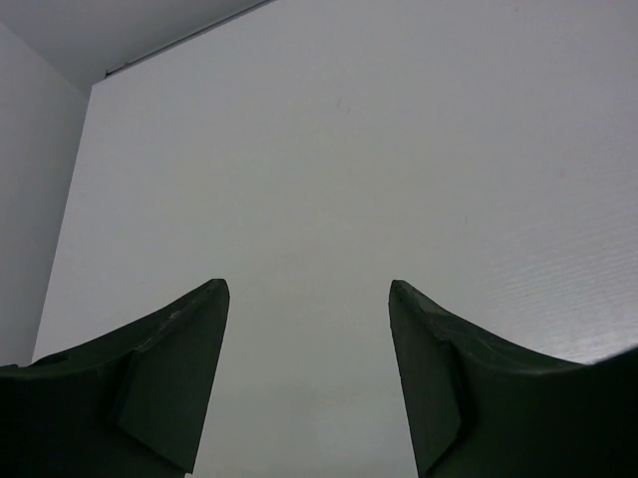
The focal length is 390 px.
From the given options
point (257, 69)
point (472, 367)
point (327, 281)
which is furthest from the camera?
point (257, 69)

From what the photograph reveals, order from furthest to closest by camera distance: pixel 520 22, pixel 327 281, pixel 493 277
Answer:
pixel 520 22, pixel 327 281, pixel 493 277

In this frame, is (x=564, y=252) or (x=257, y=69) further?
(x=257, y=69)

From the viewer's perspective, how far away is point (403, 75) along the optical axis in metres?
0.36

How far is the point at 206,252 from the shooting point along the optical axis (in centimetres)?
35.4

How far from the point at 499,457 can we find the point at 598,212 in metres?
0.25

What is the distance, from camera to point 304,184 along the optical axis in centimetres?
34.8

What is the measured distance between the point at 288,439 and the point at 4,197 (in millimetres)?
459

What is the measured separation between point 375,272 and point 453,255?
56mm

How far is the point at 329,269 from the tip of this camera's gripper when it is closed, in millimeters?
155

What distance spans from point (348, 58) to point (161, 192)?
241 millimetres

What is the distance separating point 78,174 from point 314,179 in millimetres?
332

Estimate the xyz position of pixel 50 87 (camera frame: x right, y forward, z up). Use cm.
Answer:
(-40.7, 57.7, 23.6)

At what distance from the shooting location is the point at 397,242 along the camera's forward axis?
294 mm

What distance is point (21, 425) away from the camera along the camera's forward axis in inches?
2.11

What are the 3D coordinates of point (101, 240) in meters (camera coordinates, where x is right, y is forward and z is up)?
(-0.236, 0.414, 0.004)

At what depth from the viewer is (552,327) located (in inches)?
9.22

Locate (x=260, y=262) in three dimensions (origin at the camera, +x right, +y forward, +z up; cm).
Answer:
(-5.1, 32.9, -1.5)

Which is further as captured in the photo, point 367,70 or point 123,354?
point 367,70

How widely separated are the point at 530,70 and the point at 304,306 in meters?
0.27

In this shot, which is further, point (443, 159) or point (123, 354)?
point (443, 159)

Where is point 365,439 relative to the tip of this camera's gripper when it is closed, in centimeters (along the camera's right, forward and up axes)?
(3.3, 9.4, -10.7)

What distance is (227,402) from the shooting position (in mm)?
285

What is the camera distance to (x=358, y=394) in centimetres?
25.6

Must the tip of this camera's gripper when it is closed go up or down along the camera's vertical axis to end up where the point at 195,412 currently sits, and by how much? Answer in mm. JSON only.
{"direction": "down", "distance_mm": 34}

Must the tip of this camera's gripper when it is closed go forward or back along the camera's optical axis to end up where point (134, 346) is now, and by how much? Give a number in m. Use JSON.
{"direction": "back", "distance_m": 0.066}

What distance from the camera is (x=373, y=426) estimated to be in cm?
24.5
